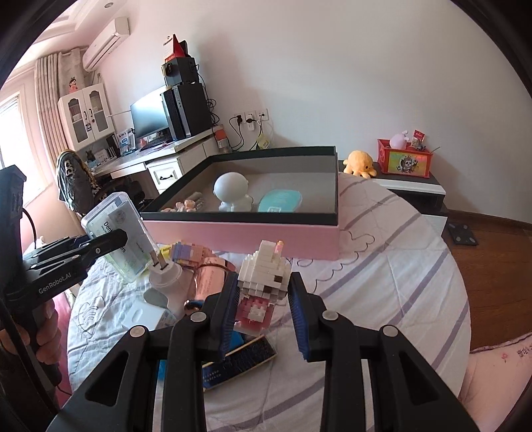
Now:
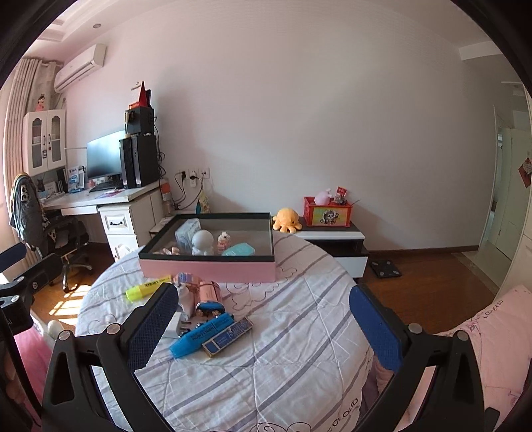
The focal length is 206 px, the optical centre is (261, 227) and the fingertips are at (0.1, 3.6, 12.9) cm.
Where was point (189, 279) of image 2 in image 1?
[186, 254]
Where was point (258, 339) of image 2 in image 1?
[280, 381]
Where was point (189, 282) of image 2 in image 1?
[186, 259]
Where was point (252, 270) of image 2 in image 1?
[300, 237]
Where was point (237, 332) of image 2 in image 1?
[242, 365]
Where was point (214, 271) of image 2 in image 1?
[242, 237]
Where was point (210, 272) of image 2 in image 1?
[236, 239]
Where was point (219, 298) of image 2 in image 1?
[228, 291]
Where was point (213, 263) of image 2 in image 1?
[240, 224]
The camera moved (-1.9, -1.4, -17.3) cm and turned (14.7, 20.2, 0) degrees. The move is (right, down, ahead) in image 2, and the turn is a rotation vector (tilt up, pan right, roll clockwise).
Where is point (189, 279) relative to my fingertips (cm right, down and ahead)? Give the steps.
Same point in image 1: (186, 254)
Lens distortion: small
Corrected for the turn = (186, 254) rotated by (-14.7, -20.2, 0) degrees = (75, 326)
Shift in x = 75 - 189 = -114 px
Pixels from centre = 75 - 261 = -186 px
Depth = (focal length * move right - pixels from centre * move ahead) / shift = (206 * (-1.9) - (-186) * (-17.3)) / (-114) = (-391.4 - 3217.8) / (-114) = -3609.2 / (-114) = 31.7 cm
Right of the camera: about -12.0 cm
Down from the camera: about 8.6 cm
Offset = (right, down, depth) - fingertips = (-12.0, 8.6, 31.7) - (0.1, 3.6, 12.9) = (-12.1, 5.0, 18.8) cm
Would the fingertips close on that exact spot? no
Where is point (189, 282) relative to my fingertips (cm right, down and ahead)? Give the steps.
Same point in image 1: (186, 259)
Lens distortion: small
Corrected for the turn = (186, 259) rotated by (-14.7, -20.2, 0) degrees = (74, 333)
Shift in x = 74 - 189 = -115 px
Pixels from centre = 74 - 261 = -187 px
Depth = (focal length * move right - pixels from centre * move ahead) / shift = (206 * (-1.9) - (-187) * (-17.3)) / (-115) = (-391.4 - 3235.1) / (-115) = -3626.5 / (-115) = 31.5 cm
Right of the camera: about -12.0 cm
Down from the camera: about 9.0 cm
Offset = (right, down, depth) - fingertips = (-12.0, 9.0, 31.5) - (0.1, 3.6, 12.9) = (-12.1, 5.4, 18.6) cm
Would the fingertips close on that exact spot? no
